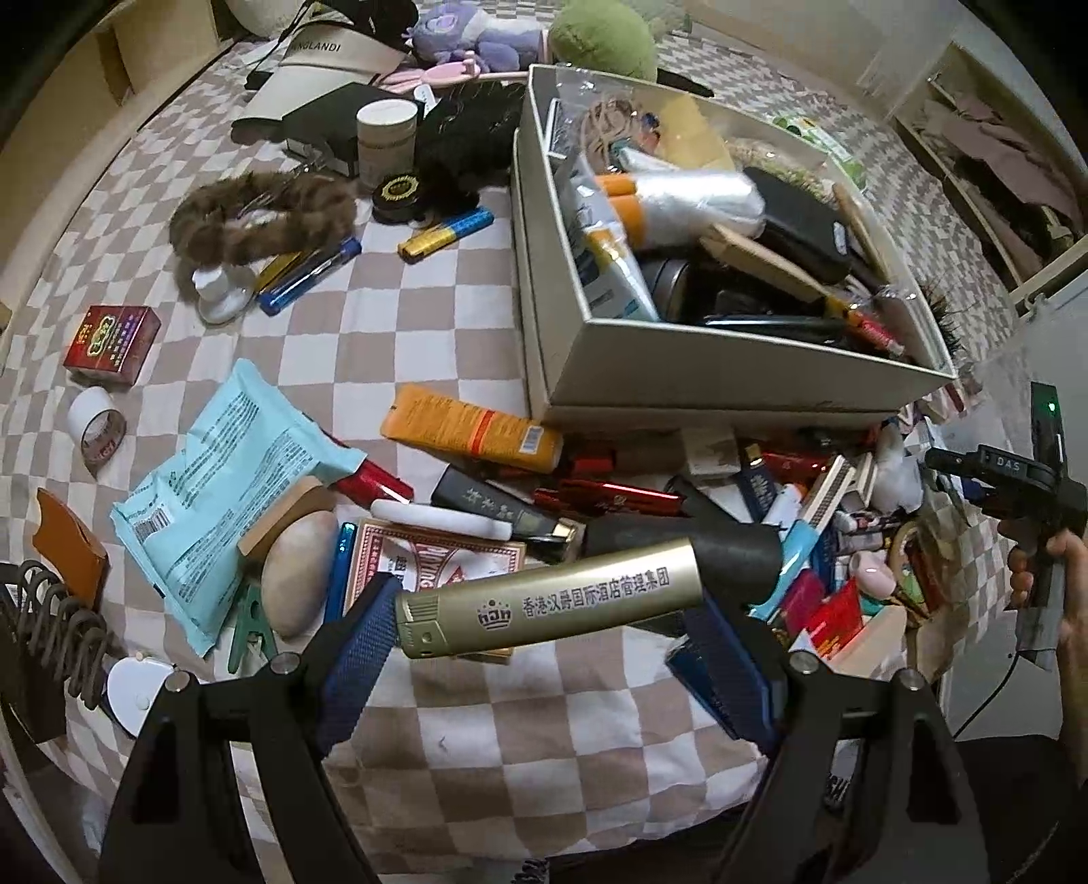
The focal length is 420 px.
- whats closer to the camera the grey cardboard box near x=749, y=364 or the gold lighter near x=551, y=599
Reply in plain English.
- Closer: the gold lighter
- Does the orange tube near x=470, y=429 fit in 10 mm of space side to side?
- no
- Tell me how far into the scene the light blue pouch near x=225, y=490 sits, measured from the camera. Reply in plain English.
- Depth: 175 mm.
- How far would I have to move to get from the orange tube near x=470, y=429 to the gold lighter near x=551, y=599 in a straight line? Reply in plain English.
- It comes to 141 mm.
